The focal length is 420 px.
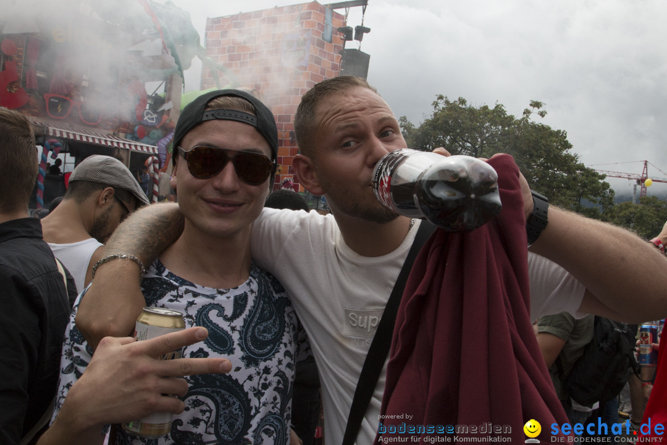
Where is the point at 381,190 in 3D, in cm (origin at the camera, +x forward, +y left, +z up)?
(112, -13, 8)

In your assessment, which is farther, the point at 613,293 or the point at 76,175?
the point at 76,175

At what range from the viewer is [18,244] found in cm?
176

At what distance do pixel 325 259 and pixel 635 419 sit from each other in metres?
4.65

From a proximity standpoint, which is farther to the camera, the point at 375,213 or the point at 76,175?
the point at 76,175

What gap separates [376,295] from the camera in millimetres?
1660

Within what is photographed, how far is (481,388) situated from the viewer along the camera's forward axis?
0.88 m

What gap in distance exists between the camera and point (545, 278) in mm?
1452

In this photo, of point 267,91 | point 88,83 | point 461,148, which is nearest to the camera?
point 267,91

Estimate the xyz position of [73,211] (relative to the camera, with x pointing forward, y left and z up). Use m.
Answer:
(3.49, 2.14, 0.09)

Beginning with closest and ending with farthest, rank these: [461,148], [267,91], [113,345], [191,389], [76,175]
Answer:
[113,345], [191,389], [76,175], [267,91], [461,148]

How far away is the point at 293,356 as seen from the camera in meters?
1.72

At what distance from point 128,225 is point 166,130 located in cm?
1506

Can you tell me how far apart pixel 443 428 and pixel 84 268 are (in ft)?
10.2

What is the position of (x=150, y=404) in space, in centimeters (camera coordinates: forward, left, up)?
(109, 47, -47)

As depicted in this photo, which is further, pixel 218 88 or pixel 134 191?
pixel 218 88

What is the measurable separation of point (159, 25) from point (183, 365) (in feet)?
50.5

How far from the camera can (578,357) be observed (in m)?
3.70

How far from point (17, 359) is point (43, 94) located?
13.4 metres

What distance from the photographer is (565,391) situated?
12.3 feet

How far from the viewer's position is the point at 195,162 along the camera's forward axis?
1.66 meters

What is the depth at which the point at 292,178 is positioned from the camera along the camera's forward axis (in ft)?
32.0

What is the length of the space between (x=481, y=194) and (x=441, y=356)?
1.21 feet
